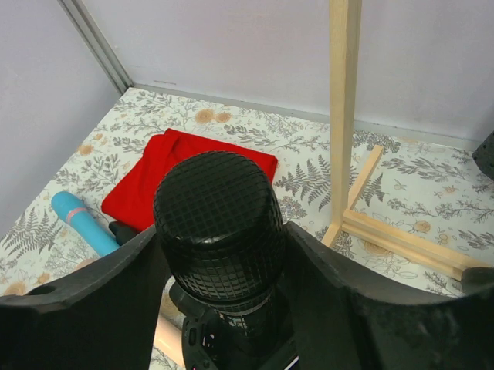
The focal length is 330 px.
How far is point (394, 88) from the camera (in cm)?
47.8
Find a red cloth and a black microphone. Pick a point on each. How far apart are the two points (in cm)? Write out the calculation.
Red cloth: pixel (173, 146), depth ≈ 58.8 cm
Black microphone: pixel (218, 223), depth ≈ 11.0 cm
Gap across the image ≈ 12.5 cm
Depth gap = 58.8 − 11.0 = 47.8 cm
Total distance = √(gap across the image² + depth gap²) = √(12.5² + 47.8²) = 49.4 cm
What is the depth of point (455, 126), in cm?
48.4
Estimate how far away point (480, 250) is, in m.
0.39
